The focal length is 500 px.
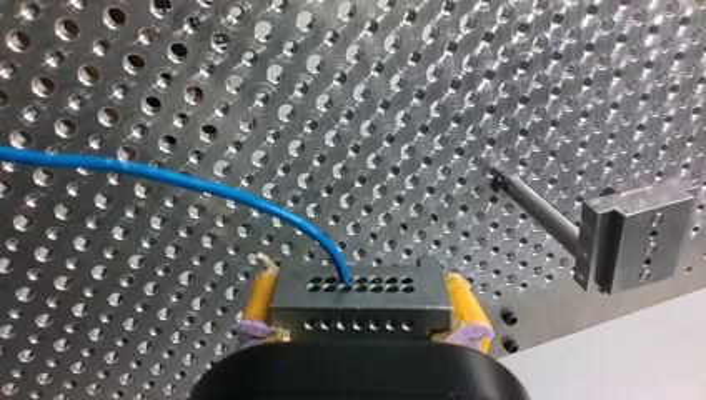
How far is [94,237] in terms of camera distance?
263 mm

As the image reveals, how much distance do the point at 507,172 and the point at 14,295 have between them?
286 millimetres

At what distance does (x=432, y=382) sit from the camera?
77mm

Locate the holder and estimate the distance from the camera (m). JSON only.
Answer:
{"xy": [638, 239], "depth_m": 0.195}

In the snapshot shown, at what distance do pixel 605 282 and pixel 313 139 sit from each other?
0.154 m

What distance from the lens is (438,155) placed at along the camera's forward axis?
28.9cm

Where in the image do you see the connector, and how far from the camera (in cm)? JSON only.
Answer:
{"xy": [358, 307], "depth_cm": 11.0}

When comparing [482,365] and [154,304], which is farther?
[154,304]

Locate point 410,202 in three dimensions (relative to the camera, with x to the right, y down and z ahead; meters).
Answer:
(0.033, -0.007, 0.300)

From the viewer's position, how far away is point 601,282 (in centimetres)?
20.9

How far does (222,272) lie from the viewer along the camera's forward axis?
29.4 cm

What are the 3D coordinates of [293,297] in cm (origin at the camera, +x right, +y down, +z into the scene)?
(-1.4, 1.9, 11.4)

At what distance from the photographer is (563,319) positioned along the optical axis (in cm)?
38.9

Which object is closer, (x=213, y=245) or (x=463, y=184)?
(x=213, y=245)

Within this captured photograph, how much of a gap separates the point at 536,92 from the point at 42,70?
0.814ft

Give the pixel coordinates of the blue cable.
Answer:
(169, 177)

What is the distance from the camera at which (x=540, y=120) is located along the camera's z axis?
0.963 feet

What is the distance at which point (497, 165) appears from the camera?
30.2 cm

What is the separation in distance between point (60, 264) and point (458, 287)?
229 mm

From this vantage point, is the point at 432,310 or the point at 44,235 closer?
the point at 432,310
